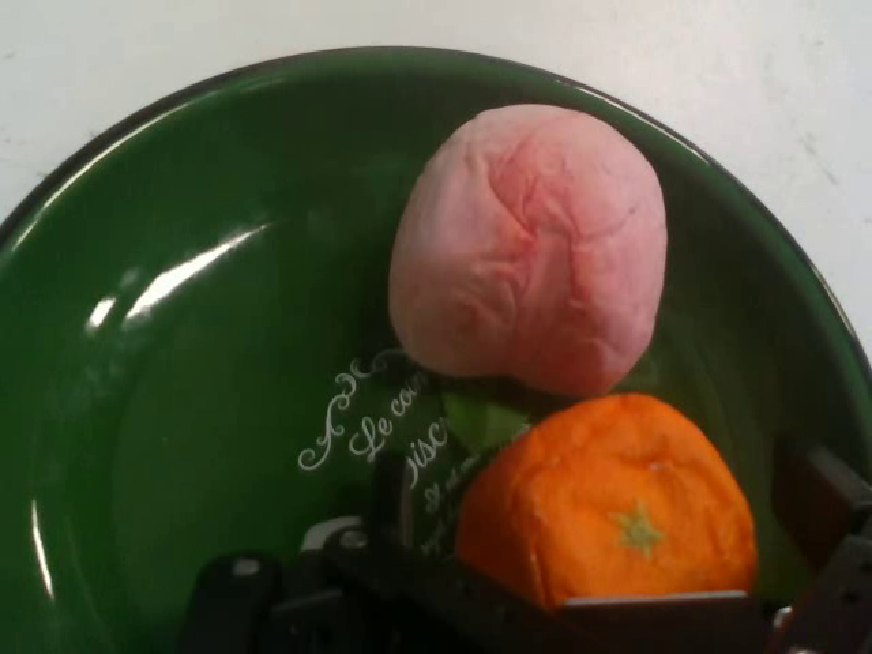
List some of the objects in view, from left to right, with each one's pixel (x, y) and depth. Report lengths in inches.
green plate: [200, 360], 8.5 in
orange toy tangerine: [612, 495], 6.5 in

